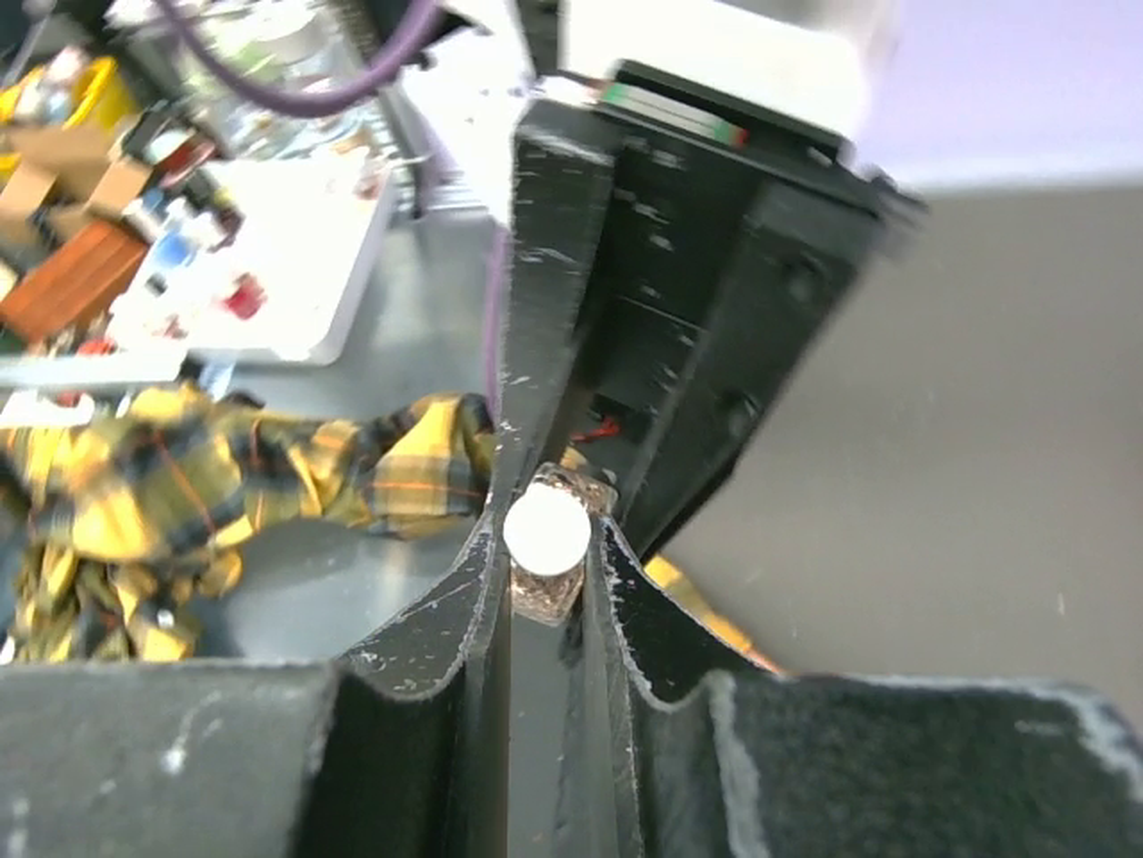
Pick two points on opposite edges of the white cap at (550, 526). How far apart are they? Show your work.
True span ≈ 1.7 cm
Endpoints: (528, 570), (568, 492)
Span in pixels = √((568 - 528)² + (570 - 492)²) = 88 px
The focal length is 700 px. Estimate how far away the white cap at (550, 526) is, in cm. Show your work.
Depth = focal length · true span / span in pixels = 700 · 1.7 / 88 = 13.5 cm
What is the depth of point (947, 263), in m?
0.640
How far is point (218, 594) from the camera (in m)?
0.610
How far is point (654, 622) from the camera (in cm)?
9.0
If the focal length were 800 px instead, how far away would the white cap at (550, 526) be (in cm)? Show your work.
Depth = focal length · true span / span in pixels = 800 · 1.7 / 88 = 15.5 cm
